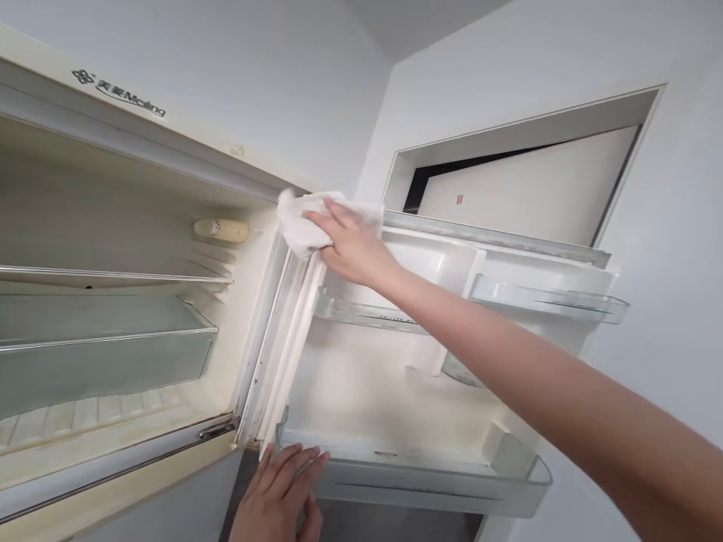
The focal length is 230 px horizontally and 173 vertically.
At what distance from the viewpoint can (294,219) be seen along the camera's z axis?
10.84 inches

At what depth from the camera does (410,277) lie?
9.86 inches

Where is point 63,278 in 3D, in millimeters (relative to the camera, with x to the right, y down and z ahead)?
(-757, 27, 454)

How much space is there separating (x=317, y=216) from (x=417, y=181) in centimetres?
143.8

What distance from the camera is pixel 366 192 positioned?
137.4 centimetres

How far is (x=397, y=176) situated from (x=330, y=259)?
53.30 inches

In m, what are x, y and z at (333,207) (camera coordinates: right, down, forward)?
(-0.037, -0.106, 0.292)

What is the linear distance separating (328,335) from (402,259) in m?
0.207

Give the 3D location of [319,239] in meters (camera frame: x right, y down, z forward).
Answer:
(-0.049, -0.047, 0.260)

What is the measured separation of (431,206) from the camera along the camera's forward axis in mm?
1538

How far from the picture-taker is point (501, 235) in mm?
431

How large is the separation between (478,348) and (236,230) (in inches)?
17.72

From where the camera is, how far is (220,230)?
43.4 cm

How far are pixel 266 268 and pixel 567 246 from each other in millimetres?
506

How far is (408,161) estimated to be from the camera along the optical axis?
1394mm

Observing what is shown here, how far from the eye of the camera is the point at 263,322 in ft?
1.313

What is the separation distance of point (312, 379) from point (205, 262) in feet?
1.450

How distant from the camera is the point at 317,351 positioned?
0.393 meters
